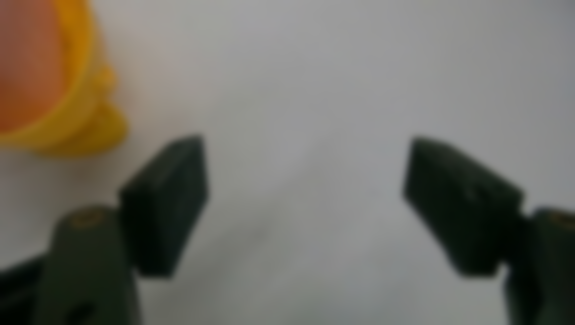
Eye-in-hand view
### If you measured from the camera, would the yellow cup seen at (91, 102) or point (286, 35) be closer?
the yellow cup seen at (91, 102)

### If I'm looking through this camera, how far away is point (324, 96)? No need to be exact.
8 inches

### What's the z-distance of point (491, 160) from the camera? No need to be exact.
8 inches

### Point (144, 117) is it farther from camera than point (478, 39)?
no

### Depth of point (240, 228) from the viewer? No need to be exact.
6 inches

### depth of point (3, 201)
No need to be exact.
5 inches

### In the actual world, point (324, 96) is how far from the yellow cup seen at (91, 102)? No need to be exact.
5 inches

